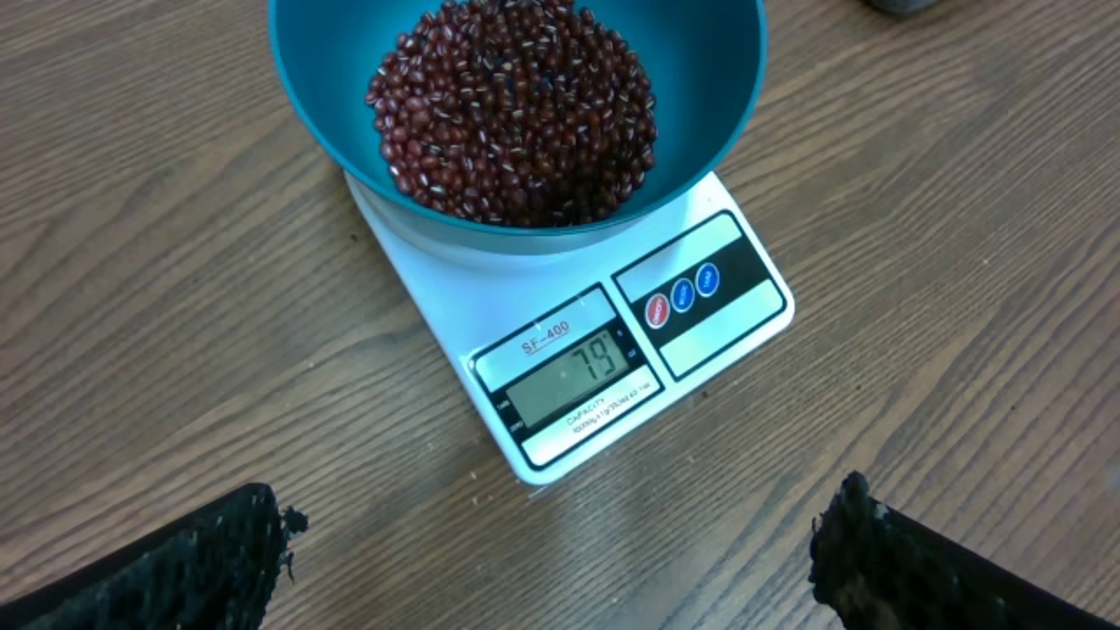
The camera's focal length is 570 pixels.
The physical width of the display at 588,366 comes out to 2.0 cm.
